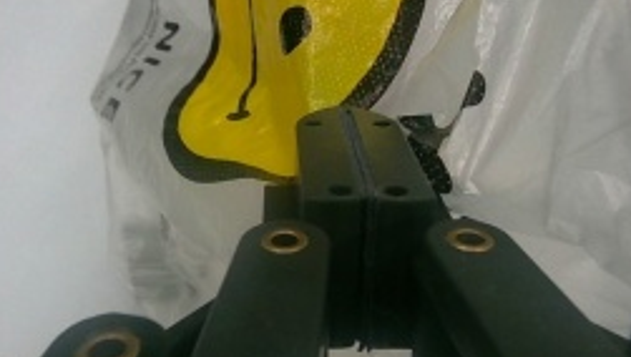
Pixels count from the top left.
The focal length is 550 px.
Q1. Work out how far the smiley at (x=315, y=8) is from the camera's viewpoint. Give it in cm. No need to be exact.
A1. ~15 cm.

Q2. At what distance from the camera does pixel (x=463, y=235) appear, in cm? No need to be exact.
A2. ~8 cm.

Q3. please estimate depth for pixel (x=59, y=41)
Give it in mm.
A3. ~335 mm.

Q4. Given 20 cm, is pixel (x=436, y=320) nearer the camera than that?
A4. Yep.

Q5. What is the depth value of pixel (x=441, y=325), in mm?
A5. ~75 mm.

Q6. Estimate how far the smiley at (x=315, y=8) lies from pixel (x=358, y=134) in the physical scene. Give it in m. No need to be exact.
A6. ~0.05 m.

